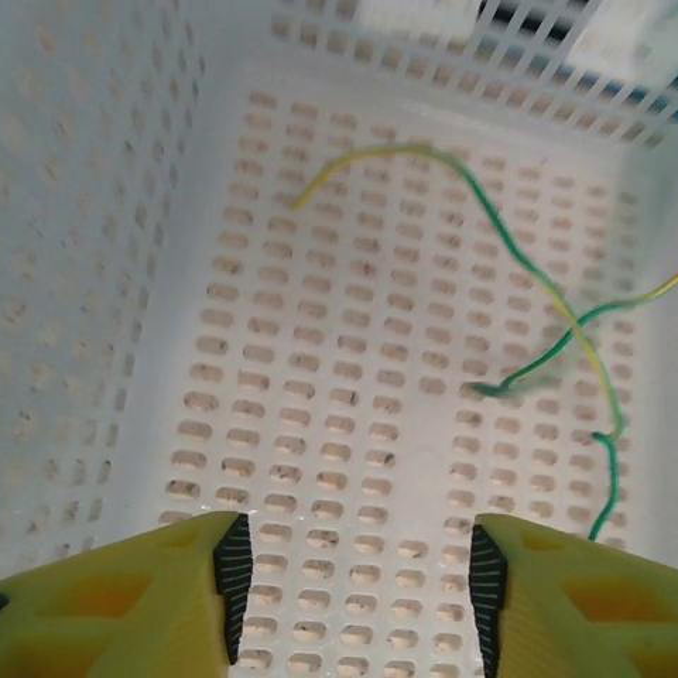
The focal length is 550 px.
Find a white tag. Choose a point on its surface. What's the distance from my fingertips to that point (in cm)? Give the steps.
Where the fingertips would meet: pixel (357, 540), depth ≈ 9.3 cm
White tag: pixel (449, 20), depth ≈ 18.7 cm
Ahead = object depth - fingertip depth = 18.7 - 9.3 = 9.4 cm
Right of the fingertips ≈ 3.3 cm
Down from the fingertips ≈ -14.3 cm
Total distance = √(ahead² + right² + down²) = √(9.4² + 3.3² + (-14.3)²) = 17.4 cm
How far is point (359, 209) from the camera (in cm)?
20.6
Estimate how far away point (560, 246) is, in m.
0.225
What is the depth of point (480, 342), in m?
0.209
